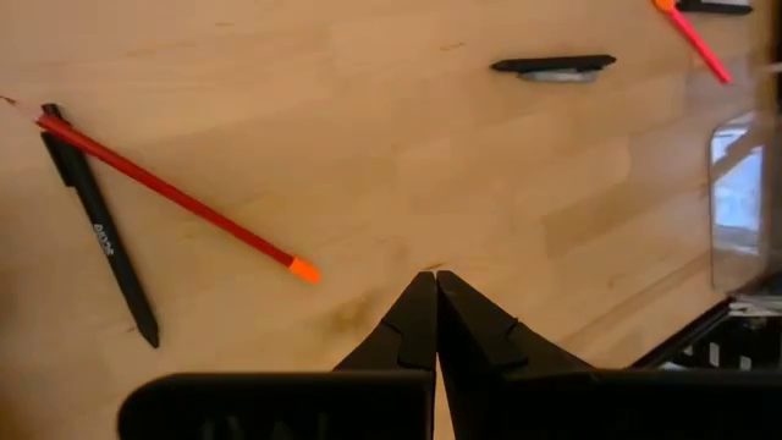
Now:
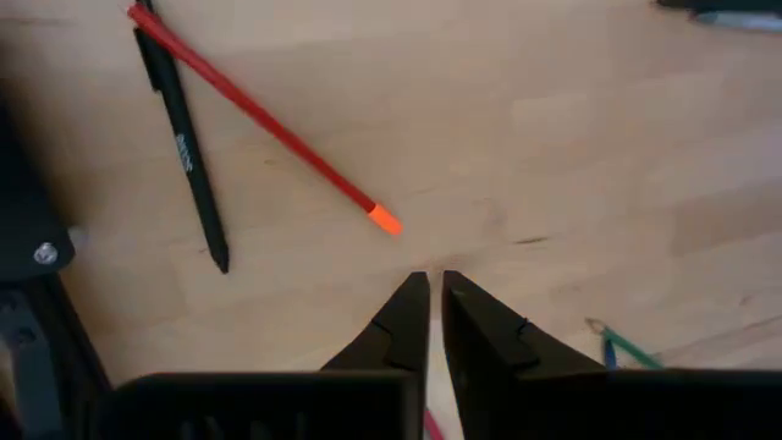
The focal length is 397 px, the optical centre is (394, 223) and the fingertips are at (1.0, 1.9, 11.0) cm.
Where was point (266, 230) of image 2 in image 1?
[194, 298]
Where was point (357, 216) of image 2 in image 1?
[278, 271]
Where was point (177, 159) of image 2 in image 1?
[97, 246]
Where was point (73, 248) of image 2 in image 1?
out of view
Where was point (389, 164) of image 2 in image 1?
[300, 221]
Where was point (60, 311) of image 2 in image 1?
out of view
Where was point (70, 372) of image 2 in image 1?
out of view
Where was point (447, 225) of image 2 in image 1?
[360, 265]
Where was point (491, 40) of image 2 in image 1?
[369, 108]
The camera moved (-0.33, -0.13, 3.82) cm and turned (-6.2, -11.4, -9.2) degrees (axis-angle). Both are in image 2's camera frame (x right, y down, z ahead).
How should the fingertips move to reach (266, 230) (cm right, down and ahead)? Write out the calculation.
Same point in image 1: (194, 298)
Lens distortion: small, but there's too little parallax to triangulate reliably
Depth ≈ 23.6 cm
Right of the camera = (x − centre x) × depth / focal length = (266 − 394) × 23.6 / 397 = -7.6 cm
Down from the camera = (y − centre y) × depth / focal length = (230 − 223) × 23.6 / 397 = 0.4 cm
From the fingertips = (right, down, depth) − fingertips = (-7.6, 0.4, 23.6) − (1.0, 1.9, 11.0) = (-8.6, -1.5, 12.6) cm
Between the fingers? no
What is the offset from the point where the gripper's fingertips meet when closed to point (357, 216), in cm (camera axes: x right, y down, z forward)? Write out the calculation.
Same point in image 1: (278, 271)
Lens distortion: small
With the camera's turn undone = (278, 271) rotated by (6.2, 11.4, 9.2) degrees = (358, 215)
Disparity in x = 358 − 357 = 1 px, too small to triangulate
Depth ≈ 24.6 cm
Right of the camera = (x − centre x) × depth / focal length = (357 − 394) × 24.6 / 397 = -2.3 cm
Down from the camera = (y − centre y) × depth / focal length = (216 − 223) × 24.6 / 397 = -0.4 cm
From the fingertips = (right, down, depth) − fingertips = (-2.3, -0.4, 24.6) − (1.0, 1.9, 11.0) = (-3.3, -2.3, 13.6) cm
Between the fingers? no
